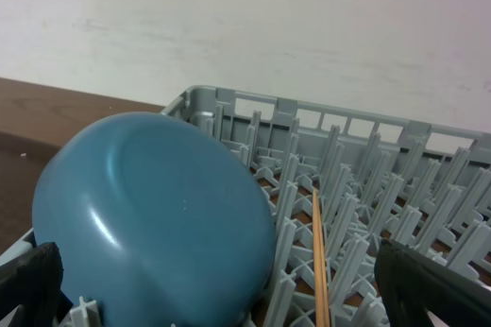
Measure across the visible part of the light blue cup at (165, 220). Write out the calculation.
Actual span ≈ 17.1 cm
Edges: (33, 220), (271, 220)
Apparent span = 271 − 33 = 238 px
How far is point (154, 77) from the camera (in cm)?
62.6
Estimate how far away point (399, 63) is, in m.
0.518
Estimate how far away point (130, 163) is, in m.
0.212
